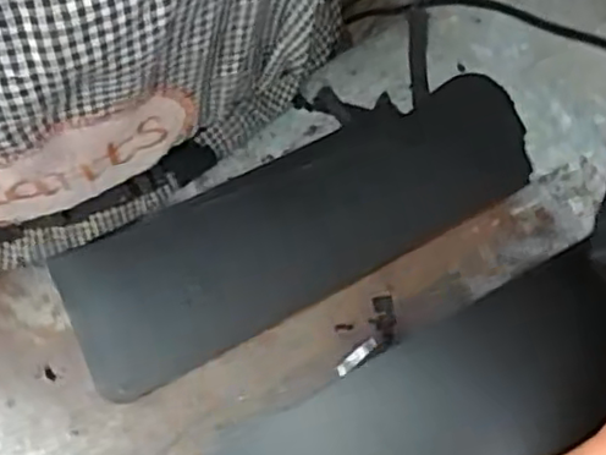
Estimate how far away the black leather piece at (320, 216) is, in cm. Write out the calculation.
Opposite edges: (79, 335), (521, 121)
True size ~ 27.3 cm
Apparent size = sqrt((521 - 79)**2 + (335 - 121)**2) = 491 px
Focal length ~ 750 px
Depth = focal length * true size / apparent size = 750 * 27.3 / 491 = 41.7 cm
